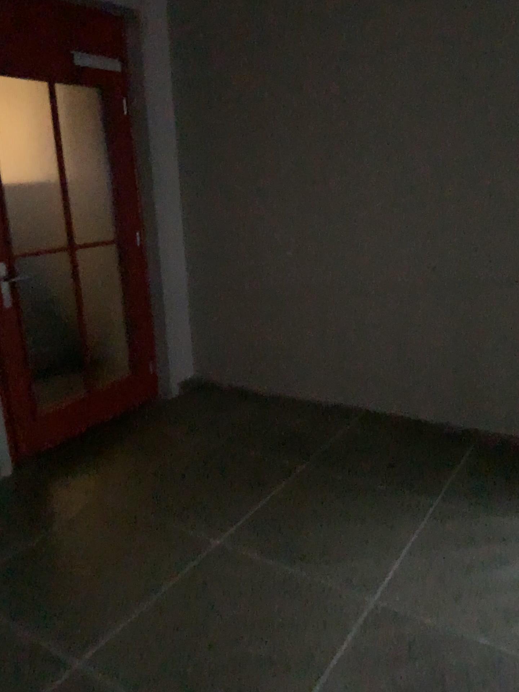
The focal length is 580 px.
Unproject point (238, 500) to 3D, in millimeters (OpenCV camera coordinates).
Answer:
(-95, 749, 2676)

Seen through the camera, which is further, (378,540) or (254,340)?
(254,340)

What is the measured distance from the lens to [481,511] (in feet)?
8.16

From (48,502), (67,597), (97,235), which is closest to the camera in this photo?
(67,597)

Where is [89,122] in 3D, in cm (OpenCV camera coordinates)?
(-106, -136, 362)

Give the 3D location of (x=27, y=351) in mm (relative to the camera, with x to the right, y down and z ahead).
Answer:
(-1239, 70, 3094)

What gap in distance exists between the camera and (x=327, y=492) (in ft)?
8.88

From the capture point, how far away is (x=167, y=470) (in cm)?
299

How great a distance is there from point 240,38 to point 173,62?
516mm

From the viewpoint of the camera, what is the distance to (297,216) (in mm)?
3438

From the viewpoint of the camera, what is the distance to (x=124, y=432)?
11.4ft

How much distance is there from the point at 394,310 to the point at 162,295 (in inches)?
63.0

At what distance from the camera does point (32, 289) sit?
10.1 feet

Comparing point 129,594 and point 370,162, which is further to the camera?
point 370,162

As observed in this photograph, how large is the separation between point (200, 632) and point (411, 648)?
67 centimetres

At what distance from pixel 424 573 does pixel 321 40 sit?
267 centimetres

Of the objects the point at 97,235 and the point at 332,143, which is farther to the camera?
the point at 97,235

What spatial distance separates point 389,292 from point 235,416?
1.22 meters

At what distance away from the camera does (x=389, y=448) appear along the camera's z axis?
310cm

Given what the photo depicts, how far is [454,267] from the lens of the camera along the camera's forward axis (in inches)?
119

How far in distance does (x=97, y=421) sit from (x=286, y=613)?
199 cm

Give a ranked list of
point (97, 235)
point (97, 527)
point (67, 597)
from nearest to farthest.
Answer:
point (67, 597) < point (97, 527) < point (97, 235)

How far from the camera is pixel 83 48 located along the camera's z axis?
3201 millimetres
